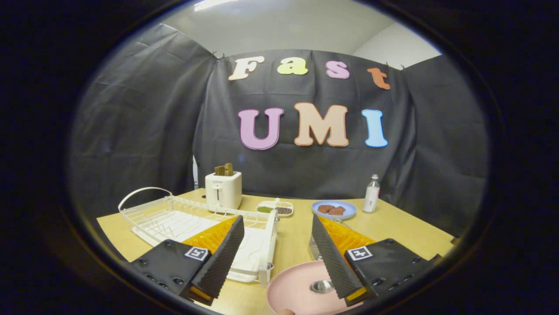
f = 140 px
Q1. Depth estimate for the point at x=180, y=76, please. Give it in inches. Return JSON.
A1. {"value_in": 24.3}

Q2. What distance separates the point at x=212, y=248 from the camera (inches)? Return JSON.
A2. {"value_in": 2.9}

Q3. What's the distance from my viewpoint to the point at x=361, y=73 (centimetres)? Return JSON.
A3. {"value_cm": 87.6}

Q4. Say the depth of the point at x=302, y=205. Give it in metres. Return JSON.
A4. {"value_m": 0.712}

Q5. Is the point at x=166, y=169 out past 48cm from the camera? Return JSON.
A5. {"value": true}

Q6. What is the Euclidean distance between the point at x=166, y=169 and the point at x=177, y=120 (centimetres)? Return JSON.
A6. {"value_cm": 38.3}

